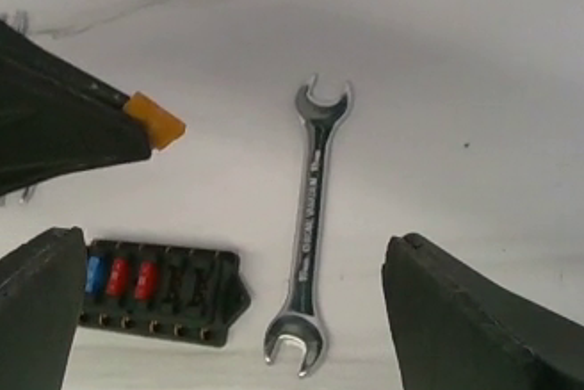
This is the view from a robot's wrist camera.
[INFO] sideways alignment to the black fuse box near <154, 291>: left 4.4 centimeters
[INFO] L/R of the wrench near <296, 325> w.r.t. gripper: right
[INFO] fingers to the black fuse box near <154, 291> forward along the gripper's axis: 10.5 centimeters
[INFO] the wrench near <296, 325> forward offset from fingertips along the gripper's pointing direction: 8.8 centimeters
